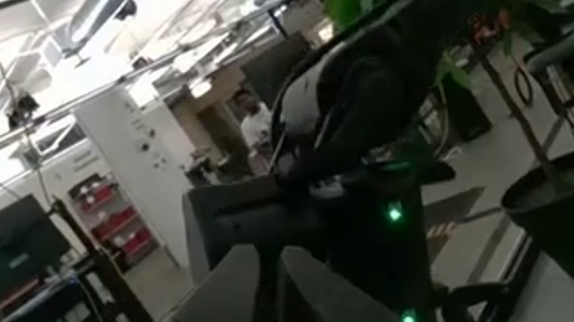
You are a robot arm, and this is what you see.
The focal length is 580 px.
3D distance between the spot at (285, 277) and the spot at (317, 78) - 22 centimetres
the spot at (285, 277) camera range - 9 centimetres
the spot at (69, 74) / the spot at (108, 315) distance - 257 centimetres
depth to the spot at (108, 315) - 329 centimetres
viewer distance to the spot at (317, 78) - 31 centimetres
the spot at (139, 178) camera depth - 505 centimetres
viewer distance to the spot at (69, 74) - 502 centimetres
